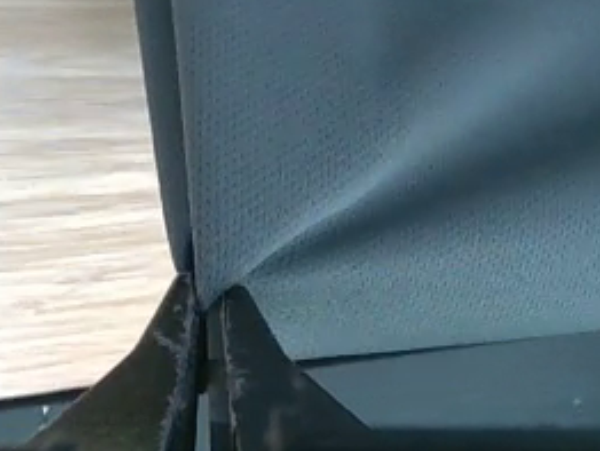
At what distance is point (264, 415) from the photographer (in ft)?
0.296

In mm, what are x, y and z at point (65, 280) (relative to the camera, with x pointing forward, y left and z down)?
(248, 66, 15)

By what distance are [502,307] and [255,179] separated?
0.209 feet

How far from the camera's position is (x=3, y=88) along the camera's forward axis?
214mm

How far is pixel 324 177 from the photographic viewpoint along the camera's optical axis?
0.150 meters

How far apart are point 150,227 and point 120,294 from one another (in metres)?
0.023

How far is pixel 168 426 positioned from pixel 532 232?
108mm

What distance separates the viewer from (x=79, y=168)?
23.3 centimetres

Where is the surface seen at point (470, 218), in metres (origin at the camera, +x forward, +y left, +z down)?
(0.170, -0.031, -0.001)

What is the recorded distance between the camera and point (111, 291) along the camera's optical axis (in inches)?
10.10

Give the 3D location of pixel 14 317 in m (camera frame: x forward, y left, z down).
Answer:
(0.247, 0.080, 0.026)

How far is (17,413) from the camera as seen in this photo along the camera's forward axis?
0.264m

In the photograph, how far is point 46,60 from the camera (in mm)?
215

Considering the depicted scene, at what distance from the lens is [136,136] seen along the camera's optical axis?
0.235m

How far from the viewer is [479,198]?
17.2 cm

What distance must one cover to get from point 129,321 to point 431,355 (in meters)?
0.114
